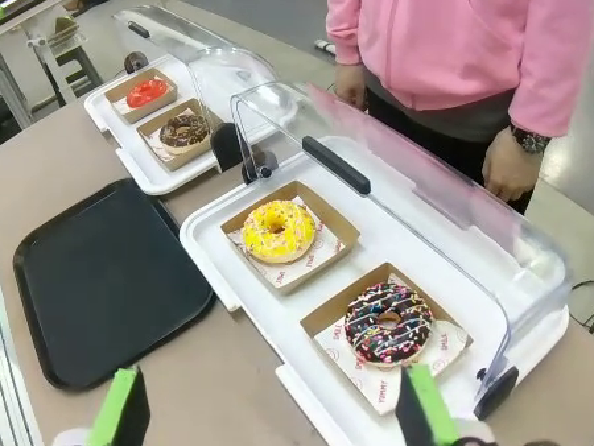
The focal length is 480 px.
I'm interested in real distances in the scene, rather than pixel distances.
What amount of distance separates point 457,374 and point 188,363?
0.307 meters

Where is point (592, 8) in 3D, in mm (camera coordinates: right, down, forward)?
(337, -239, 425)

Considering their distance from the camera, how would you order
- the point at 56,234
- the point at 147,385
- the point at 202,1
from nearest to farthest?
the point at 147,385 → the point at 56,234 → the point at 202,1

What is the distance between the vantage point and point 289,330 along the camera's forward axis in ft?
1.762

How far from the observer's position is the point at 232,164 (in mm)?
751

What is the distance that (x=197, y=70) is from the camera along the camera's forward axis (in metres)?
0.656

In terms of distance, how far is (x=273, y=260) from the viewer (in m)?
0.587

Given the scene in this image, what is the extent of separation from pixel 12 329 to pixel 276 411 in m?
0.426

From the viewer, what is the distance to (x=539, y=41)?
478 mm

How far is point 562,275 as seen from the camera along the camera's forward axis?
0.358 metres

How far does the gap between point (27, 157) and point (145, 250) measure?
483mm

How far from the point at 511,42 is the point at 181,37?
49.7 centimetres

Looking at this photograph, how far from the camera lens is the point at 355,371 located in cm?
48.3

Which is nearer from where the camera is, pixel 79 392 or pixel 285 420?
pixel 285 420

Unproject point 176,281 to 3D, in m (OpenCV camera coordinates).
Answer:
(-0.162, 0.079, 0.622)

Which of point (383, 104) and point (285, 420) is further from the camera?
point (383, 104)

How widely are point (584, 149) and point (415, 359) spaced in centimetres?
175.3

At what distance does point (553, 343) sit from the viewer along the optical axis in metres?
0.449

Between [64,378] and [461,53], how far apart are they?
0.670 metres

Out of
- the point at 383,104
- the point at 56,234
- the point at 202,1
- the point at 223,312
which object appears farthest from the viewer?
the point at 202,1

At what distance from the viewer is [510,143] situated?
22.22 inches

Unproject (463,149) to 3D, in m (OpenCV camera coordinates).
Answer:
(0.281, -0.122, 0.761)

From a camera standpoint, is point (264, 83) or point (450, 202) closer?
point (450, 202)
